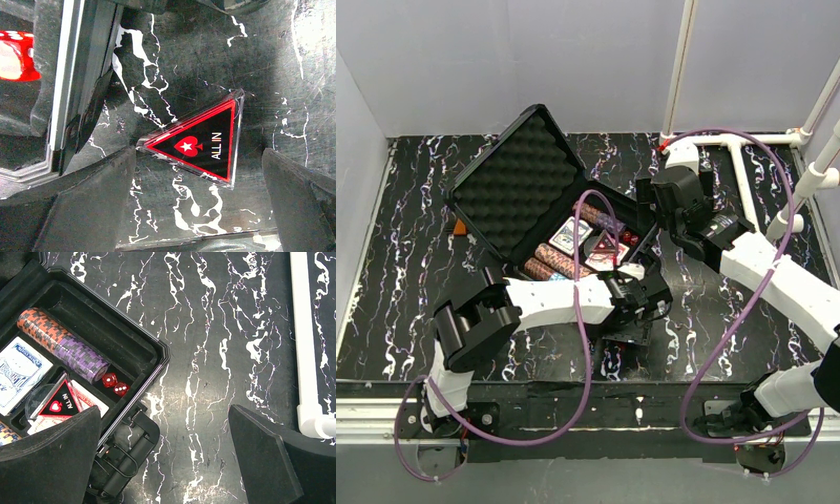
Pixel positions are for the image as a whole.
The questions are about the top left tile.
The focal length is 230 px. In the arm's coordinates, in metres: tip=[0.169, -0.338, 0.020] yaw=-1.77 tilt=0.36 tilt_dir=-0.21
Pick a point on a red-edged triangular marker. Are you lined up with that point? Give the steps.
Red-edged triangular marker: pixel (206, 144)
Going straight down, the gripper lands at: (197, 152)
Offset right in the picture: about 0.005 m
Offset up in the picture: about 0.009 m
Picture right, in the arm's axes = (cos(yaw), sin(yaw)) = (cos(-1.77), sin(-1.77)) = (-0.198, -0.980)
Picture up, in the arm's axes = (-sin(yaw), cos(yaw)) = (0.980, -0.198)
Move = offset right * picture right + offset up * picture up = 0.005 * (-0.198, -0.980) + 0.009 * (0.980, -0.198) = (0.008, -0.007) m
New position = tip + move = (0.169, -0.338) + (0.008, -0.007) = (0.177, -0.345) m
Distance to move = sqrt(0.008^2 + (-0.007)^2) = 0.011 m
Lined up (within 0.02 m)? 0.011 < 0.02, so yes
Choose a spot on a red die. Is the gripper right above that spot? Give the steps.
Red die: pixel (7, 56)
Going straight down, the gripper lands at: (197, 152)
Offset right in the picture: about -0.077 m
Offset up in the picture: about 0.067 m
Picture right, in the arm's axes = (cos(yaw), sin(yaw)) = (cos(-1.77), sin(-1.77)) = (-0.198, -0.980)
Picture up, in the arm's axes = (-sin(yaw), cos(yaw)) = (0.980, -0.198)
Move = offset right * picture right + offset up * picture up = -0.077 * (-0.198, -0.980) + 0.067 * (0.980, -0.198) = (0.081, 0.062) m
New position = tip + move = (0.169, -0.338) + (0.081, 0.062) = (0.250, -0.276) m
Distance to move = sqrt(0.081^2 + 0.062^2) = 0.102 m
Lined up (within 0.02 m)? 0.102 >= 0.02, so no
